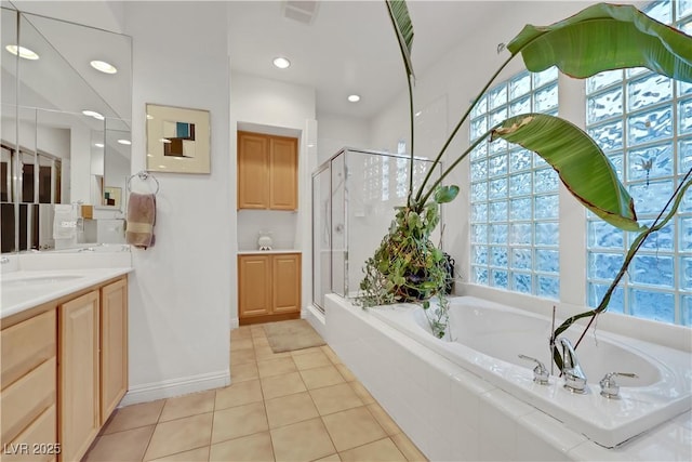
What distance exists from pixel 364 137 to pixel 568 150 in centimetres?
343

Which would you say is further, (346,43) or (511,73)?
(346,43)

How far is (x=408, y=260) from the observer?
1.99 meters

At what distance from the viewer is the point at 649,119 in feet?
4.63

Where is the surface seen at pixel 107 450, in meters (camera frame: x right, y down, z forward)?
(-1.15, 1.06, 1.33)

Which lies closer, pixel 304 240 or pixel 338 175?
pixel 338 175

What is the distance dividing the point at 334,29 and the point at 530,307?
268 centimetres

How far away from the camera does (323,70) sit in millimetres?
2955

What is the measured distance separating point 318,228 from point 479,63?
7.20 feet

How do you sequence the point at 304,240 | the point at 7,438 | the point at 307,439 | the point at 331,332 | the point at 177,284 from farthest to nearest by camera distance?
the point at 304,240 → the point at 331,332 → the point at 177,284 → the point at 307,439 → the point at 7,438

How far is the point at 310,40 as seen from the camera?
2.48m

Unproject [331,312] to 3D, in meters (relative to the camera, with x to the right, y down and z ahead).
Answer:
(-0.13, 0.72, 2.46)

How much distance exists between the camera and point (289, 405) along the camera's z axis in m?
1.68

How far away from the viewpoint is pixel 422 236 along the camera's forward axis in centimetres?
205

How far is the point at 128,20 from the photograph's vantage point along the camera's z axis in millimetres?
1717

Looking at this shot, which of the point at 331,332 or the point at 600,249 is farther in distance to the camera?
the point at 331,332

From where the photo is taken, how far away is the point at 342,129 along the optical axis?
4.02 m

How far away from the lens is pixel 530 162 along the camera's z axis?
1.93m

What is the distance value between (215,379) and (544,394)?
1.89 m

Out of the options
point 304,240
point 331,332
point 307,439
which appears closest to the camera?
point 307,439

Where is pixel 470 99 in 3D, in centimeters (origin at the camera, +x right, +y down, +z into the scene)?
(108, -114, 237)

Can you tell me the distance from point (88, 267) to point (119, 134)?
84 centimetres

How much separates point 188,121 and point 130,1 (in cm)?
77
